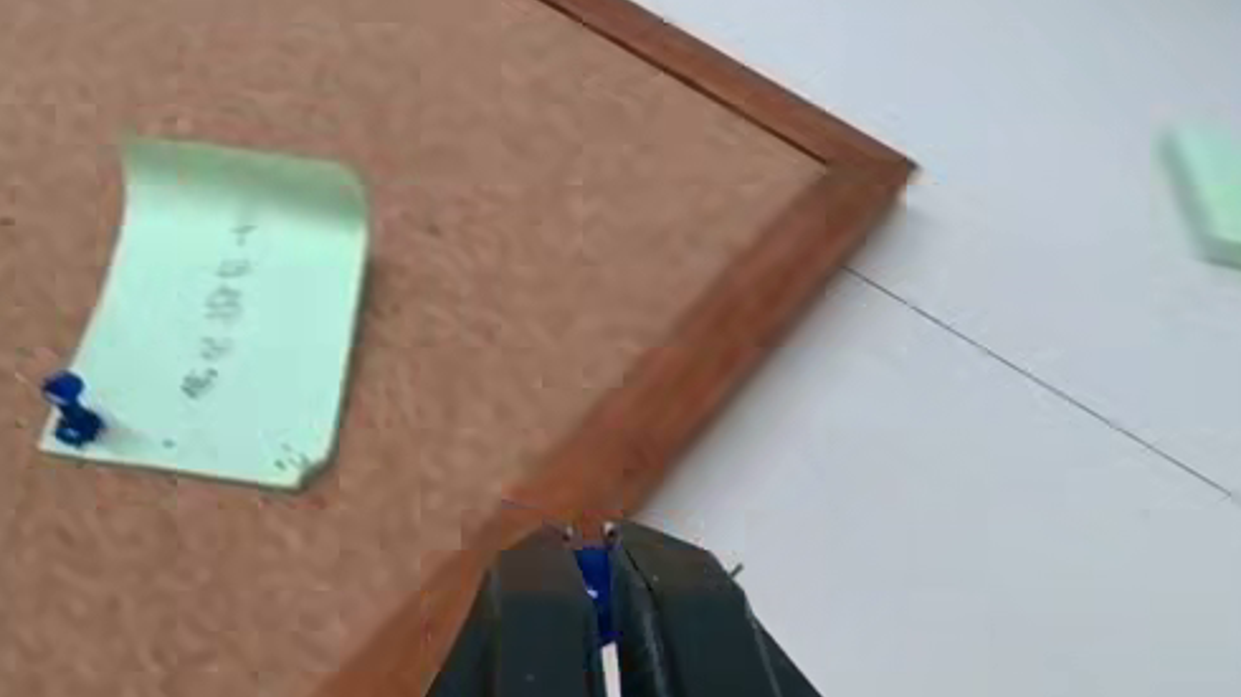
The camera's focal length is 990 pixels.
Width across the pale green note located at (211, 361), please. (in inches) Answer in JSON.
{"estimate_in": 2.1}
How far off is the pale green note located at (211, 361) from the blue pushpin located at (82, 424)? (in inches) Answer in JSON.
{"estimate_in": 1.1}
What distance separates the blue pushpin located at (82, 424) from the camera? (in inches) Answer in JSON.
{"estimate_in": 7.2}
